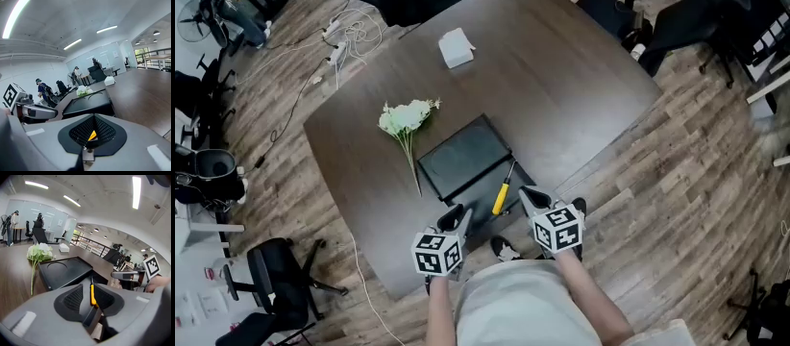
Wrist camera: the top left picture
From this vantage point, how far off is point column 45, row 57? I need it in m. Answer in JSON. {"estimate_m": 2.75}
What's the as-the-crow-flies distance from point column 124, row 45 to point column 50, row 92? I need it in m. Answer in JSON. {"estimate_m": 5.67}
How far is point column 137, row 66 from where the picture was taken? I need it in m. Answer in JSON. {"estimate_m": 3.02}
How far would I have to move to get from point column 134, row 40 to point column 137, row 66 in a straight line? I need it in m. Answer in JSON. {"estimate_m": 2.05}
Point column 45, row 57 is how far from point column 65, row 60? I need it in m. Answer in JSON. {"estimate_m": 1.72}
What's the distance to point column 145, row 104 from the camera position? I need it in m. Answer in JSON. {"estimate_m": 0.15}
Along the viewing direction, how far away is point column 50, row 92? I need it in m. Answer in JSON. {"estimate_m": 2.13}
